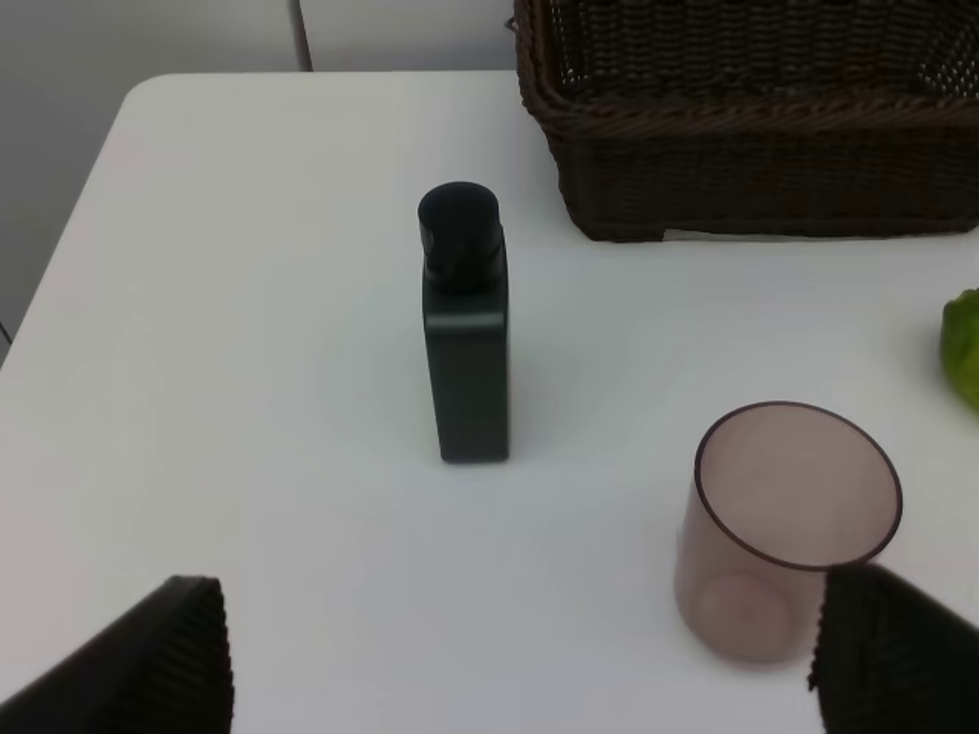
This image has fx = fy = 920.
From which side of the photo should a sideways-moving cover start so that the dark pump bottle at (464,282) stays visible longer than the mauve cup, left or right?
right
Sorting by position in the frame with the lowest in the image listed first, which of the mauve cup or the dark pump bottle at (464,282) comes first?
the mauve cup
If a scanner read this picture from top to bottom, which of the mauve cup or the dark pump bottle at (464,282) would get scanned last?
the mauve cup
Which image half, left or right, should the arm drop a lid in so it is on the other side from the mauve cup?
left
